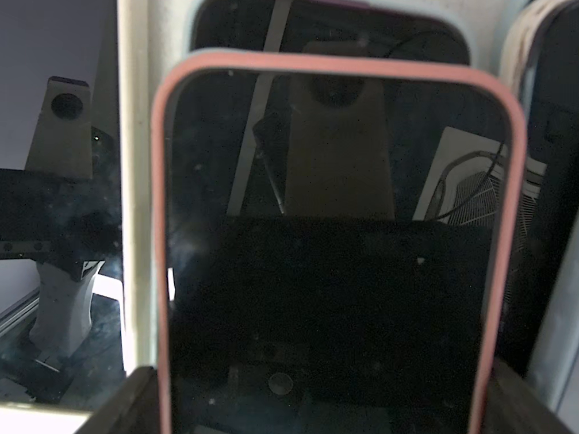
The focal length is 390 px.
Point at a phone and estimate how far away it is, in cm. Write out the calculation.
Position in the image: (333, 253)
Opposite edges: (157, 282), (503, 282)
Span in pixels = 503 - 157 = 346 px
Real span: about 7.5 cm
Distance = focal length * real span / span in pixels = 390 * 7.5 / 346 = 8.5 cm
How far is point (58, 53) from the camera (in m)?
0.101
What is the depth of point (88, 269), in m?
0.113
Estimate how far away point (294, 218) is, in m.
0.083
